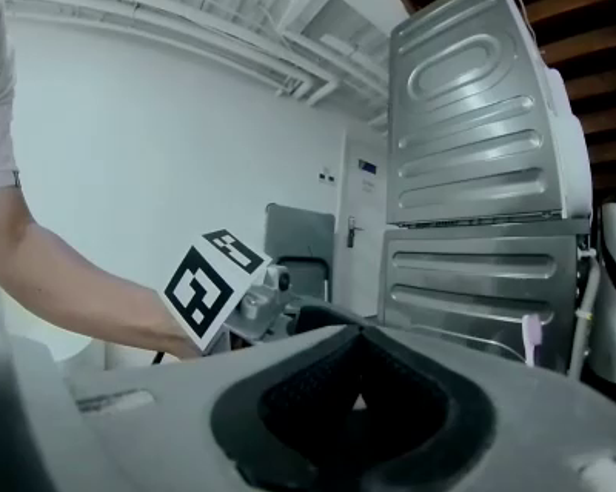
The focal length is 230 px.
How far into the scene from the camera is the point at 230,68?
1.810 metres

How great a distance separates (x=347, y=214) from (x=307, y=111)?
1212 mm

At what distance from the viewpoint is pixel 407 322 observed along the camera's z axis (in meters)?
0.606

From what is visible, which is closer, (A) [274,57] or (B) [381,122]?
(A) [274,57]

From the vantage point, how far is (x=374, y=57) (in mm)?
1722

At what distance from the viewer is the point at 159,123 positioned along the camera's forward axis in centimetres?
159.6

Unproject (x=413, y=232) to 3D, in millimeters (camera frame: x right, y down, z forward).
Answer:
(286, -31, 591)

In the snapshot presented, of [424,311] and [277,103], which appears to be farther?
[277,103]

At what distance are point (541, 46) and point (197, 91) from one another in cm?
263.2

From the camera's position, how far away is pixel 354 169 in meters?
2.589

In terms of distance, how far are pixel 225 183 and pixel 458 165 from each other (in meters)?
1.783

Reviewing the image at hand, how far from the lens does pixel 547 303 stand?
30.0 centimetres

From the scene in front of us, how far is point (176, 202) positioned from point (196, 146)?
465 millimetres

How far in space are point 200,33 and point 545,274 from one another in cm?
244.8

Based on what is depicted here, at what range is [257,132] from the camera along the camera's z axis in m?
1.989

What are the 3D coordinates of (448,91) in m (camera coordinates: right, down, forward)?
(0.380, -0.432, 0.478)

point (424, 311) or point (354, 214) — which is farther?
point (354, 214)

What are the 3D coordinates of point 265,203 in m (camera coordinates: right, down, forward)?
(-0.379, -0.364, 2.054)

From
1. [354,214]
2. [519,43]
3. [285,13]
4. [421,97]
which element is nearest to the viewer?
[519,43]

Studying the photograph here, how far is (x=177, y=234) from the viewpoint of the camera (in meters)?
1.726

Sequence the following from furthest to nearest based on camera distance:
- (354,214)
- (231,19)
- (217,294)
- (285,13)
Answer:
(354,214)
(231,19)
(285,13)
(217,294)

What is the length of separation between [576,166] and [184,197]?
211.4cm

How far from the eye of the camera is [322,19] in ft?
4.573
